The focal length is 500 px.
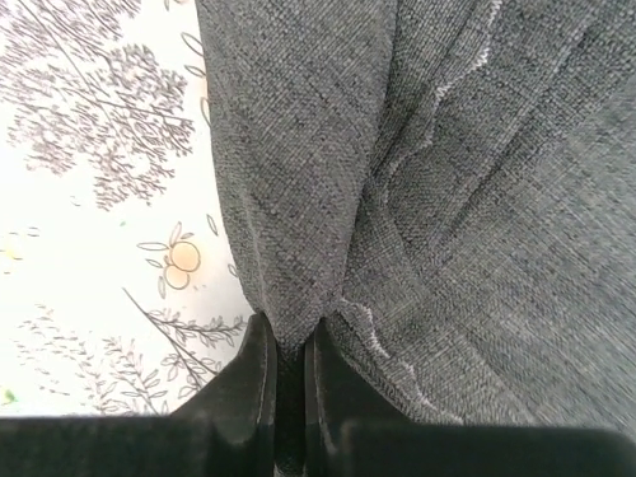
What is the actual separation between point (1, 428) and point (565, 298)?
0.139 meters

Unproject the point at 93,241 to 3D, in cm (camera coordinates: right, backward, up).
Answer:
(-7.4, -16.1, -0.1)

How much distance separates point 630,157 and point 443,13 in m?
0.060

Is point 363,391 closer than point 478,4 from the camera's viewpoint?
Yes

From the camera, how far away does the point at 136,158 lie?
0.506 ft

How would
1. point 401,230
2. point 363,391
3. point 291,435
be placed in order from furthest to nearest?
point 401,230, point 291,435, point 363,391

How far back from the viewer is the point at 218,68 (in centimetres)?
13.7

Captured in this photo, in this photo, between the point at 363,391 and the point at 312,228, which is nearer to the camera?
the point at 363,391

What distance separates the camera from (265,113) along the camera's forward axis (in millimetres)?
131

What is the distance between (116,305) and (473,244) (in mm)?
115

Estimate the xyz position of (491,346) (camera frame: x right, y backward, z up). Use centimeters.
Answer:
(5.0, -14.6, -3.2)

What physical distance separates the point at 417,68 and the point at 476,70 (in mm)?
15

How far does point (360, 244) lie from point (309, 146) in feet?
0.107

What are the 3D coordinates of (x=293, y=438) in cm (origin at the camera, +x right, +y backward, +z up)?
(-0.6, -12.1, -5.0)

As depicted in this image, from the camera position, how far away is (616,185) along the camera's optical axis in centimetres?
13.2

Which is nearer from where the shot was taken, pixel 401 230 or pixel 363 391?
pixel 363 391

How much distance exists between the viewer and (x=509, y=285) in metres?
0.141

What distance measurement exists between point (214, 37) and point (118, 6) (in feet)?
0.113

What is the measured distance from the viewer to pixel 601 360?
0.459 feet

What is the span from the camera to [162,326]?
0.163m

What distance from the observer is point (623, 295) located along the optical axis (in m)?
0.135

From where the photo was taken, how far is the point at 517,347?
0.144 m

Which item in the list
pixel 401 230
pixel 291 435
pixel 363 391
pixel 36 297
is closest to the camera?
pixel 363 391
